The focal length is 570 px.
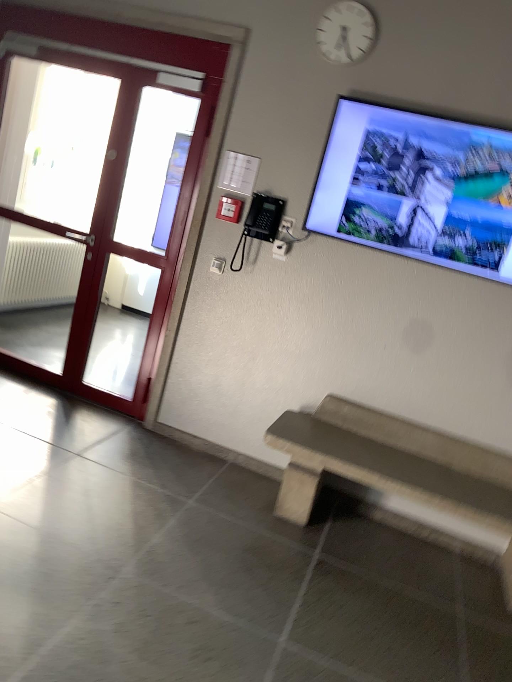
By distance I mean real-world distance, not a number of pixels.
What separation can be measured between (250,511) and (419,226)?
5.74ft

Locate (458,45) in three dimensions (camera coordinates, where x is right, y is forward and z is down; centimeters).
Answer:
(103, 290, -150)

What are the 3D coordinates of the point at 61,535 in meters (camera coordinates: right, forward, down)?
(-0.83, 2.41, 0.83)

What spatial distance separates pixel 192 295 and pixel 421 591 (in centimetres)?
204

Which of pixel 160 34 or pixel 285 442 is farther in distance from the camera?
pixel 160 34

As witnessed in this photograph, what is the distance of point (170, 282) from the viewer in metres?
3.50

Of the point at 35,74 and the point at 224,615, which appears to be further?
the point at 35,74

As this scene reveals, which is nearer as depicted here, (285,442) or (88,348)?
(285,442)

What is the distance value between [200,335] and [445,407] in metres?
1.50

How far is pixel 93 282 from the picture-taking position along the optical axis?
3715mm

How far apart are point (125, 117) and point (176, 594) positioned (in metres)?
2.74

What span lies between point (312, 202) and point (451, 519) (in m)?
1.80

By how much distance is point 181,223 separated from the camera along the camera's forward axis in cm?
346

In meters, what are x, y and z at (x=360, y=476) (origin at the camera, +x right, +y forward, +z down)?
(0.50, 2.79, 0.67)

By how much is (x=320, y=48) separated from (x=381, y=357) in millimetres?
1721

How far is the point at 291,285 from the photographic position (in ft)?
10.9

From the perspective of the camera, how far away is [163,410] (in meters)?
3.65

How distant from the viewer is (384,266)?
314 centimetres

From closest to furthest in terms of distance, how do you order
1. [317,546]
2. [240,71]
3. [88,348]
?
1. [317,546]
2. [240,71]
3. [88,348]

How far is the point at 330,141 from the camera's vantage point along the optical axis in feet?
10.2

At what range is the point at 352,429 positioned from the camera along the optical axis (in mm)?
3250

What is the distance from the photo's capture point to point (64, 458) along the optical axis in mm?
3047

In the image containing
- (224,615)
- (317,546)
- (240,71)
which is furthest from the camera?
(240,71)
